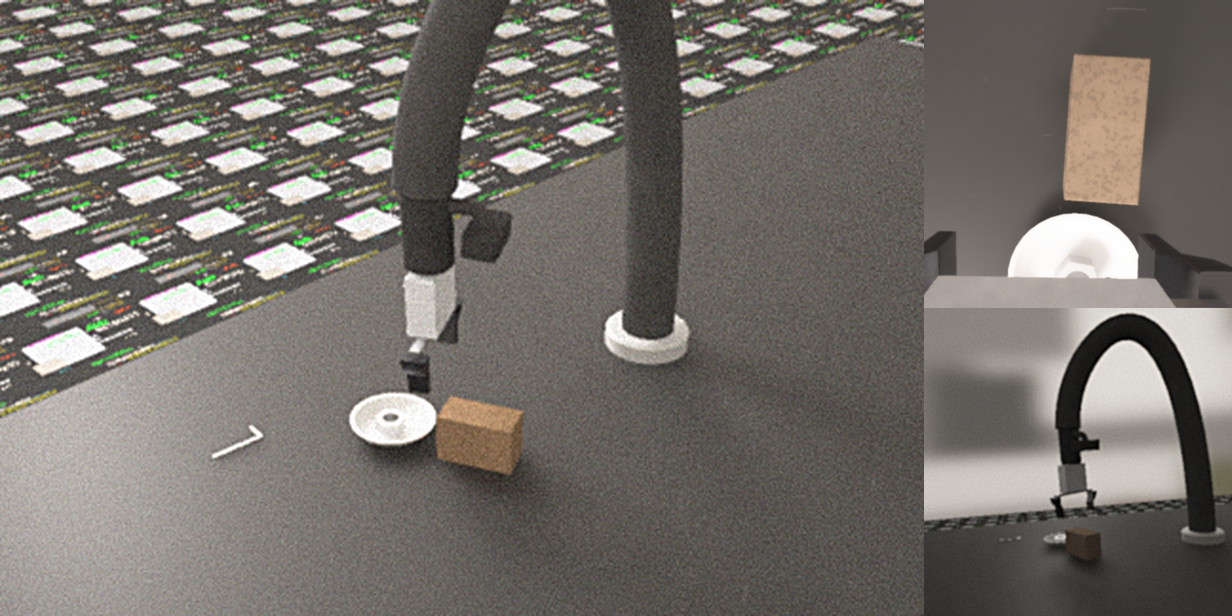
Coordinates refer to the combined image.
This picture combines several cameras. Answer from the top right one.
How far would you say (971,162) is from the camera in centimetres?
20.6

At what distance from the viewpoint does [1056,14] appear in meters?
0.205

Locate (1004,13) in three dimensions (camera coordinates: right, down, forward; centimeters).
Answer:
(-4.7, -9.0, 20.3)

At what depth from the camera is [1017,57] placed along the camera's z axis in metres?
0.205

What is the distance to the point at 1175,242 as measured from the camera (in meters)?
0.218

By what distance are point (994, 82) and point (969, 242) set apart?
108mm

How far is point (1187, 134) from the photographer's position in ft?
0.703

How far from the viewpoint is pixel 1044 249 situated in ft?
0.683

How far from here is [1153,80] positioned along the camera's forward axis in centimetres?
21.1

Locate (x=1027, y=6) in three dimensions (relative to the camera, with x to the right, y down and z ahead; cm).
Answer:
(-3.3, -9.4, 20.3)

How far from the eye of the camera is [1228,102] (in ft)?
0.705

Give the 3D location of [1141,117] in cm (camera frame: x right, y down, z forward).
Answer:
(3.1, -1.8, 16.3)

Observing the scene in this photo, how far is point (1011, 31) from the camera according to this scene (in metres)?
0.203
